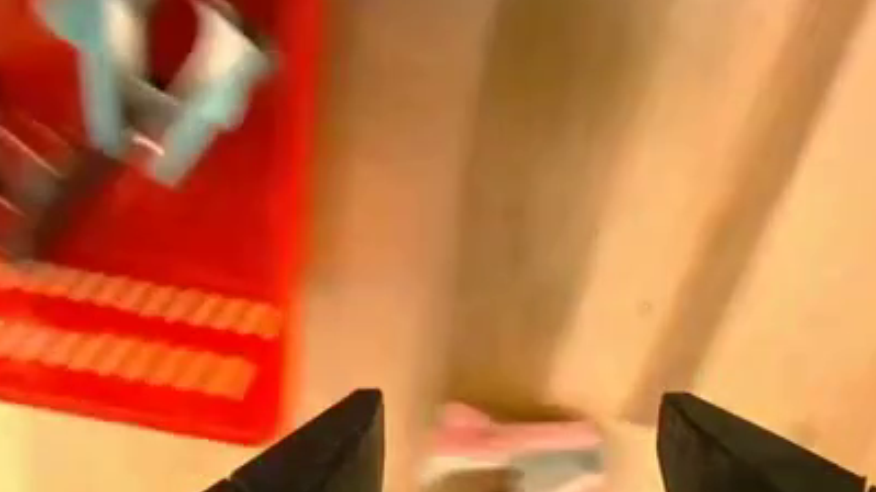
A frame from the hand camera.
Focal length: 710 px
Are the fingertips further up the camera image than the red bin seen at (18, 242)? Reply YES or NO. NO
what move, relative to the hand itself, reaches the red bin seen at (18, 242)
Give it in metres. 0.133 m left, 0.007 m up, 0.094 m forward
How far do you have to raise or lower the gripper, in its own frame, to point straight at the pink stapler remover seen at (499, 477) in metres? 0.073 m down
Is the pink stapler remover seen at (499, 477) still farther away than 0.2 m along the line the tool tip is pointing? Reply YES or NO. NO
